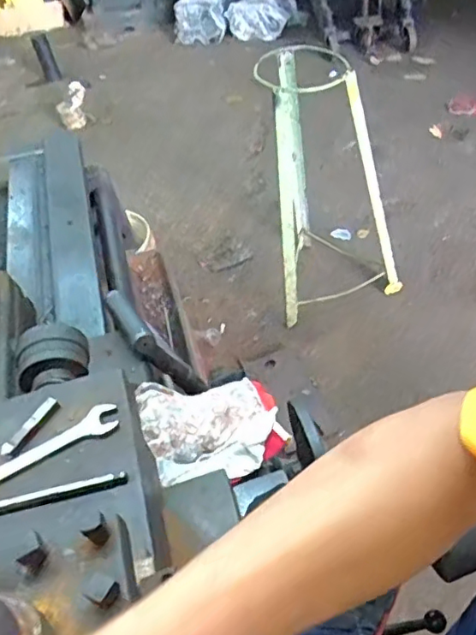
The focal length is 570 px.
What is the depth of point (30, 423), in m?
0.499
